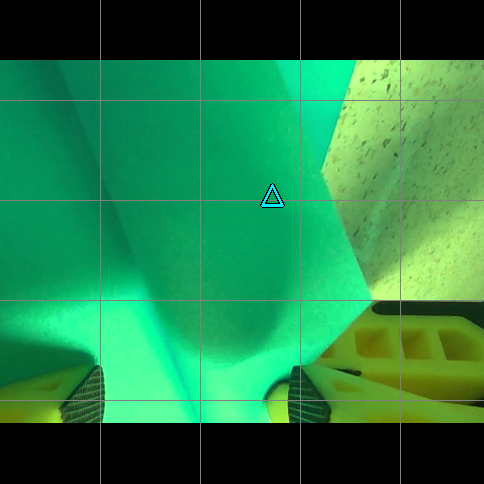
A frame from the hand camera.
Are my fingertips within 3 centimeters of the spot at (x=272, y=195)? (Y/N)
N

